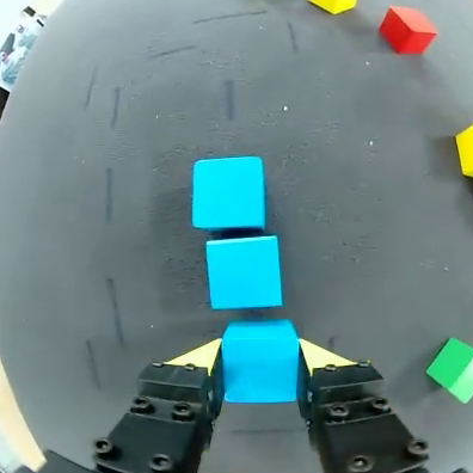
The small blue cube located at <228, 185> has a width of 3.0 centimeters.
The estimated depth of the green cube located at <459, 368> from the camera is 10.2 centimeters.
